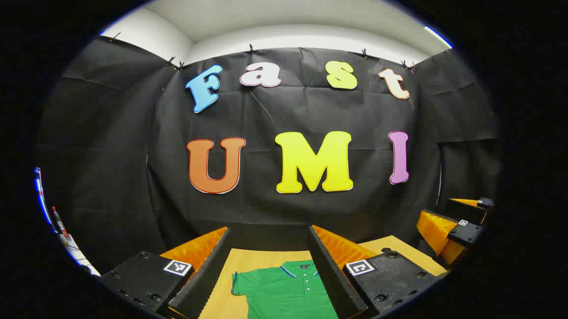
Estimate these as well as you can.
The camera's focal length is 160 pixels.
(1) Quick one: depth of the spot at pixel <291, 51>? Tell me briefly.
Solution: The spot at pixel <291, 51> is at a depth of 30.2 inches.
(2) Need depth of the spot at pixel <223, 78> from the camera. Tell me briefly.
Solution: Looking through the camera, the spot at pixel <223, 78> is about 29.1 inches away.
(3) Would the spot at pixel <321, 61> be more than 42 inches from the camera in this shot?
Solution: No
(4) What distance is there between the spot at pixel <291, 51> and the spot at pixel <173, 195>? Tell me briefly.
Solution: Straight-line distance, the spot at pixel <291, 51> to the spot at pixel <173, 195>: 45.9 inches.
